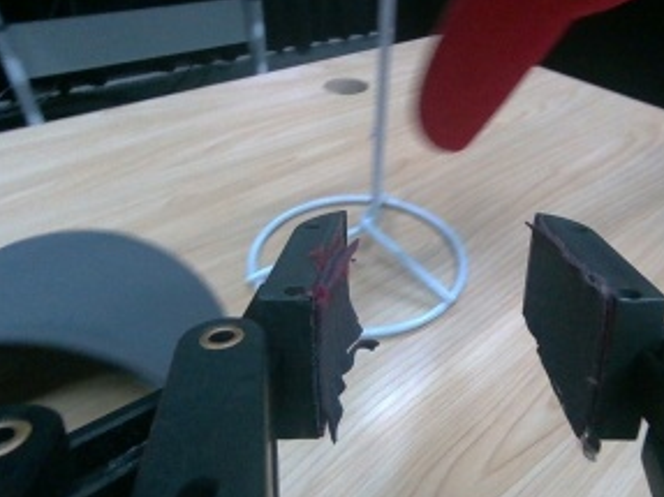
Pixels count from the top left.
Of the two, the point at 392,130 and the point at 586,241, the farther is the point at 392,130.
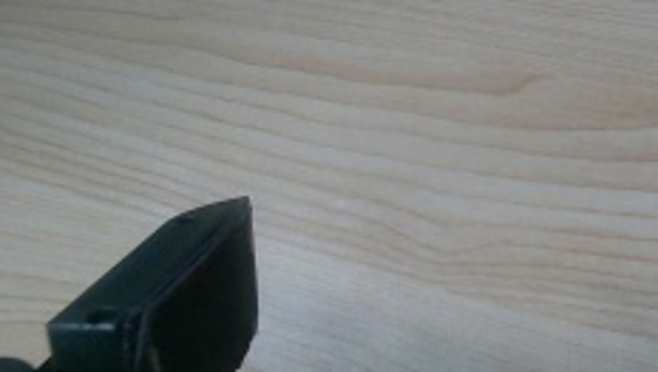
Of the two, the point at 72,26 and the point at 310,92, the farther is the point at 72,26.
